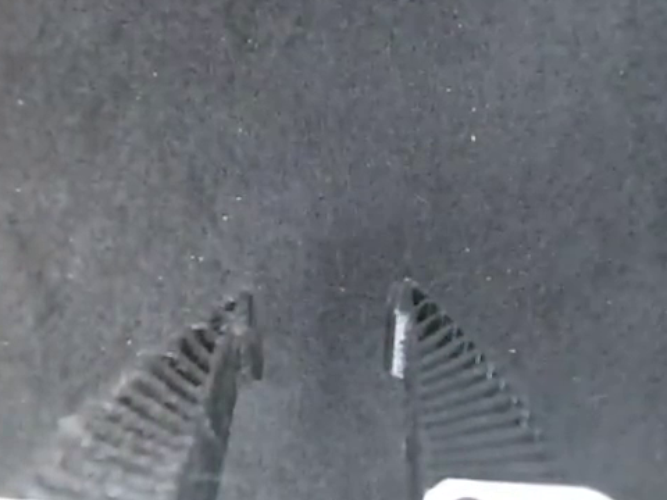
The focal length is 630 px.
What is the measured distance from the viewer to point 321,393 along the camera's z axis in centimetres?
14.4

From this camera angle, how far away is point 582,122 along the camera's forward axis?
137mm

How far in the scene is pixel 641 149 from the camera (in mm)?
138

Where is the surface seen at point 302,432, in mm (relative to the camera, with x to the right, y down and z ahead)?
(-7, 42, 145)

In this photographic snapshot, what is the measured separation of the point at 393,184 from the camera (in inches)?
5.46

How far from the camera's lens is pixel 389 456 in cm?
14.6

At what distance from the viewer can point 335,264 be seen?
141 millimetres

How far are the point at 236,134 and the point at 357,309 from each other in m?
0.05

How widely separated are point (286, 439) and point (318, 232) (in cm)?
4.8

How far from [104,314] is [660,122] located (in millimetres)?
129

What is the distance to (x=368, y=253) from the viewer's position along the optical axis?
0.14 meters

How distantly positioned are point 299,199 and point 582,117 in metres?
0.06

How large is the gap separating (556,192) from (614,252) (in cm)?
1.8

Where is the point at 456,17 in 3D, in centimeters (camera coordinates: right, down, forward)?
(2.6, -5.0, 13.4)

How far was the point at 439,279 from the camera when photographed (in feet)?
0.46

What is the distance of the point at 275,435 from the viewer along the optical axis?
14.5 cm

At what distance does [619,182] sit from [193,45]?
0.317ft

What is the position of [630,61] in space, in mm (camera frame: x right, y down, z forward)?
(63, -40, 136)
